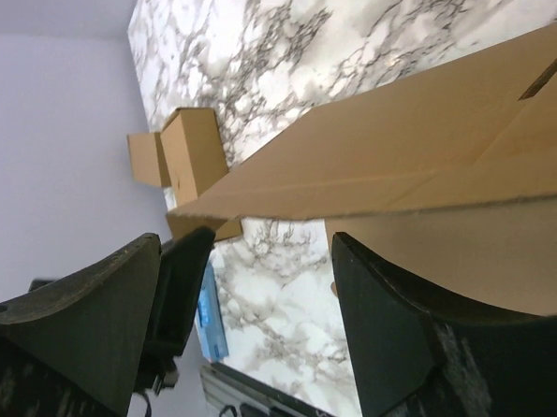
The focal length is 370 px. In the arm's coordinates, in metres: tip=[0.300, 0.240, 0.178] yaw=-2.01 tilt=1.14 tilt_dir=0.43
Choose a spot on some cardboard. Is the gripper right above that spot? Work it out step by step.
Cardboard: pixel (194, 152)
Where the gripper would land: (471, 190)
Offset right in the image ≈ -0.333 m
Offset up in the image ≈ -0.008 m (measured parallel to the ground, though from here the point appears above the landing spot)
Image right, in the arm's axes = (cos(yaw), sin(yaw)) = (cos(-2.01), sin(-2.01)) = (-0.425, -0.905)
Image up, in the arm's axes = (-sin(yaw), cos(yaw)) = (0.905, -0.425)
Move = offset right · image right + offset up · image up = -0.333 · (-0.425, -0.905) + (-0.008) · (0.905, -0.425) = (0.134, 0.305) m
Target = tip + move = (0.300, 0.240) + (0.134, 0.305) = (0.434, 0.545) m
Length of the move = √(0.134² + 0.305²) = 0.333 m
Lined up (within 0.02 m)? 0.333 ≥ 0.02, so no
